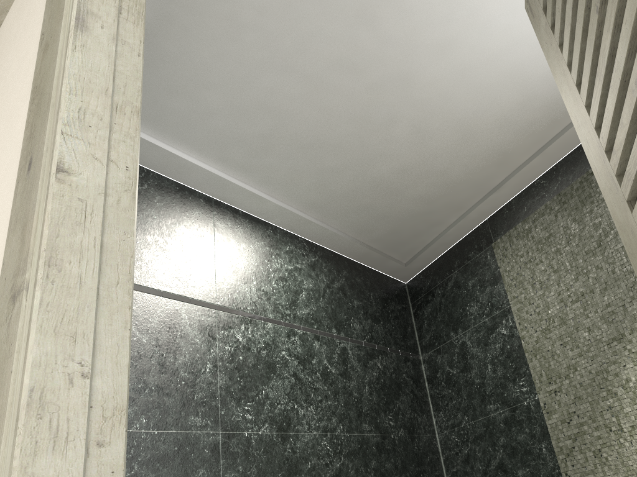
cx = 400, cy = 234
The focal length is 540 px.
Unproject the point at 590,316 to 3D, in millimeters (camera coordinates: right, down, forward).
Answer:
(993, 428, 2832)

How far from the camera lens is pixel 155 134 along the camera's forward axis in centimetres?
237

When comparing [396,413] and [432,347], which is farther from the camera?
[432,347]

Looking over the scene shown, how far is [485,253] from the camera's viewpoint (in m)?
3.58

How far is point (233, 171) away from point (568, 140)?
1.77 m

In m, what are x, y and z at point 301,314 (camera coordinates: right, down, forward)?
(-0.56, 0.45, 3.06)

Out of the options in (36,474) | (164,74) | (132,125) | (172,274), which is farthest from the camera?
(172,274)

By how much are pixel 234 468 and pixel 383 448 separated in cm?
116

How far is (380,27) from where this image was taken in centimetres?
208

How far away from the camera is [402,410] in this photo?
3.57m

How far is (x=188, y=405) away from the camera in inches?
86.9

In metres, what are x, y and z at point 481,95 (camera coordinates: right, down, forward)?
(0.38, -0.65, 2.54)

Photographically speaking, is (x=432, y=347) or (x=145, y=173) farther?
(x=432, y=347)

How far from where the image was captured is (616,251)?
108 inches

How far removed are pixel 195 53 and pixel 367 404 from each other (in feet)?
7.13

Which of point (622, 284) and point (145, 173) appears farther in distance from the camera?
point (622, 284)

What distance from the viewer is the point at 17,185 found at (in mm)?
1004

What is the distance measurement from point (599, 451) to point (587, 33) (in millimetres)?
2250

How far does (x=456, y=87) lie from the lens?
246cm

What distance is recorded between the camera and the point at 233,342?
2548mm

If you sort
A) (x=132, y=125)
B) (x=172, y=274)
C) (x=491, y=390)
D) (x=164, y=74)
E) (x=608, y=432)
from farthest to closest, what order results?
1. (x=491, y=390)
2. (x=608, y=432)
3. (x=172, y=274)
4. (x=164, y=74)
5. (x=132, y=125)

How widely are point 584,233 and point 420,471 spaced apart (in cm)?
183

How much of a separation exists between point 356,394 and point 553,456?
45.3 inches
